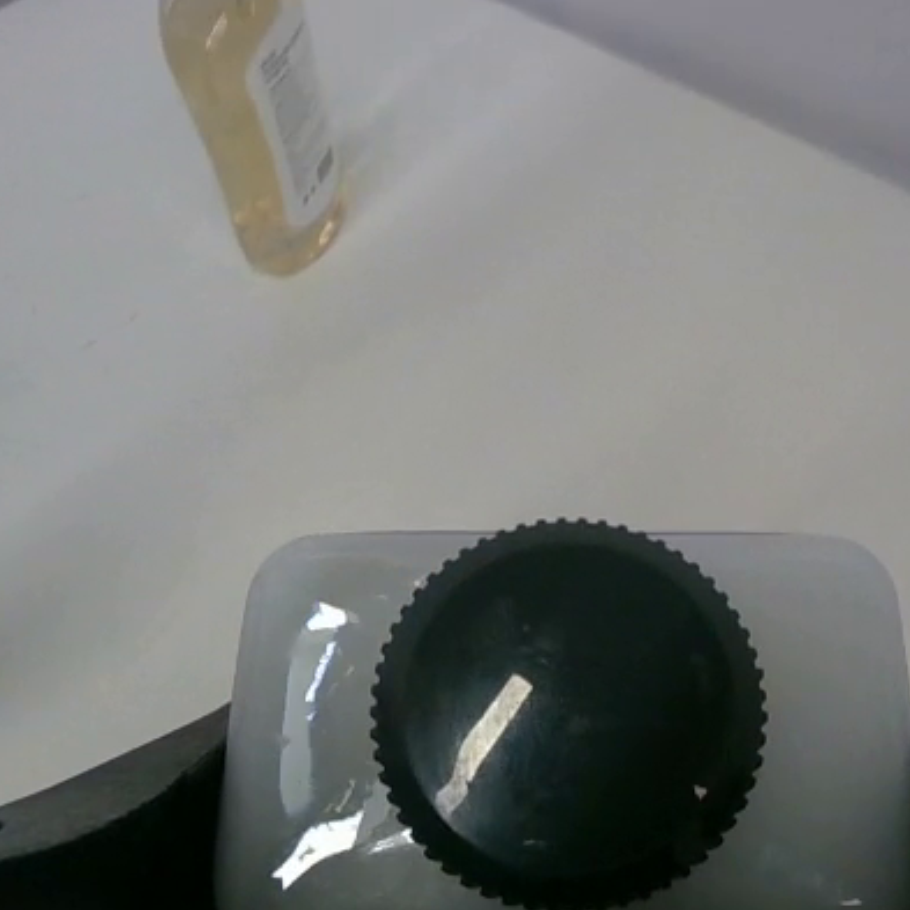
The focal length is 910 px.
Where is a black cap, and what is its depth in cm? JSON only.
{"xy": [570, 688], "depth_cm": 8.4}
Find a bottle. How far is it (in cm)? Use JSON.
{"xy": [237, 45], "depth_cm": 42.5}
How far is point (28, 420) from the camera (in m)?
0.48
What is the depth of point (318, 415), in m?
0.48
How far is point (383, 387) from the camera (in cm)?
49.2
